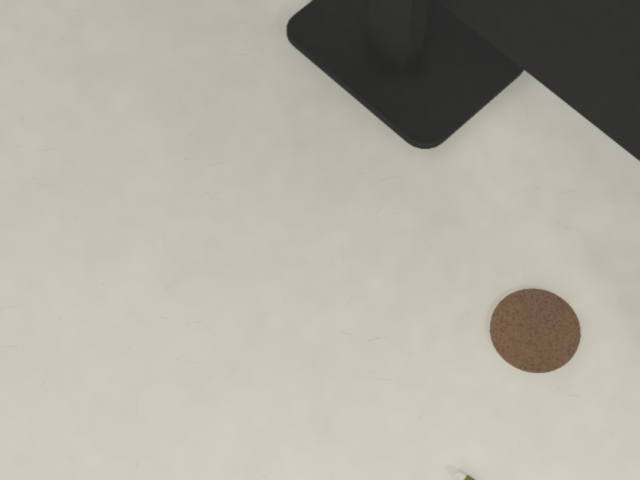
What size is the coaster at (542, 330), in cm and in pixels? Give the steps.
Physical size ≈ 8.6 cm
Edge pixels: (490, 330), (580, 330)
Size in pixels = 580 − 490 = 90 px
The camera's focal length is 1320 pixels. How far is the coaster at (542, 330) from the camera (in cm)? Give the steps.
Distance = focal length × physical size / size in pixels = 1320 × 8.6 / 90 = 126.1 cm
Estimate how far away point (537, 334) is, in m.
1.253
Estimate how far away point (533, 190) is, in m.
1.329
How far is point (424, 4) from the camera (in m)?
1.299
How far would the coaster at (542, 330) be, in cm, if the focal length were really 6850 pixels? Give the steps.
Distance = focal length × physical size / size in pixels = 6850 × 8.6 / 90 = 654.6 cm
